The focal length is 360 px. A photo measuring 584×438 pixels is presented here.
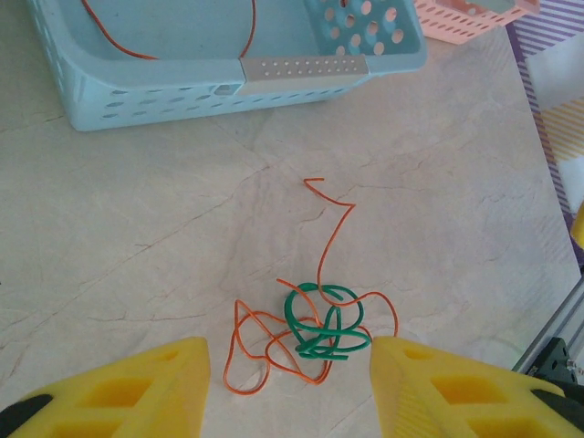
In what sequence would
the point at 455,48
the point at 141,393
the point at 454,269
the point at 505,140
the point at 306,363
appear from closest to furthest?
the point at 141,393
the point at 306,363
the point at 454,269
the point at 455,48
the point at 505,140

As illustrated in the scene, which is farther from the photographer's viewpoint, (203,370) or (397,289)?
(397,289)

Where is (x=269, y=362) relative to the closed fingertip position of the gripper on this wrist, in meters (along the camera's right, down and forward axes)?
(-0.012, 0.054, 0.132)

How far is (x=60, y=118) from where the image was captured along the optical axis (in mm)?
181

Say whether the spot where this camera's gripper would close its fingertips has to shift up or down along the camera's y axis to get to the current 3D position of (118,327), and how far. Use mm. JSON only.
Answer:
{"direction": "down", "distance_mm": 19}

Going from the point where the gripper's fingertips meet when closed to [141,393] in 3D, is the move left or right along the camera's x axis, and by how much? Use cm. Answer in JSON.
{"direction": "left", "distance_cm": 2.9}

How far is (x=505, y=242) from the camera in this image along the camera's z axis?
1.369 feet

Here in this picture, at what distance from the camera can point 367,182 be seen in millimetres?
300

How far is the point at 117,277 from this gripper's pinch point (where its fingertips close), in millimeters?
128

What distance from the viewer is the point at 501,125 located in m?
0.457

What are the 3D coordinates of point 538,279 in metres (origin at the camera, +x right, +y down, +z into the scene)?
(0.320, 0.076, 0.451)

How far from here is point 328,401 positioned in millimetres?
246

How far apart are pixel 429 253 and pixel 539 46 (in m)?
0.452

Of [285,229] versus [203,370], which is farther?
[285,229]

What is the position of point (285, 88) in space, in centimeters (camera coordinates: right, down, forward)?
(-0.1, -6.3, 16.9)

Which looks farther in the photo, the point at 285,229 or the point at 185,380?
the point at 285,229

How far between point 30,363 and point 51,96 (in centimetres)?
13.0

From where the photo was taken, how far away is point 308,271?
0.254m

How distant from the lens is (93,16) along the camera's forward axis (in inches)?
7.58

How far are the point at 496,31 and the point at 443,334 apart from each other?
0.428m

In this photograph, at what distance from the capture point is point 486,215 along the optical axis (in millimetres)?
402

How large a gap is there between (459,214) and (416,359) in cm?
33.5

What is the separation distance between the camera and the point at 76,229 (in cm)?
17.8

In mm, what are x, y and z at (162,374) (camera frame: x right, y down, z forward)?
(-24, 30, 70)

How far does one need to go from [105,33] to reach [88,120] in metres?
0.059

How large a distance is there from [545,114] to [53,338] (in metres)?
0.699

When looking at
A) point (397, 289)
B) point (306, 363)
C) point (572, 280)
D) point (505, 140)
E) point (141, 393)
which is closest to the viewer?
point (141, 393)
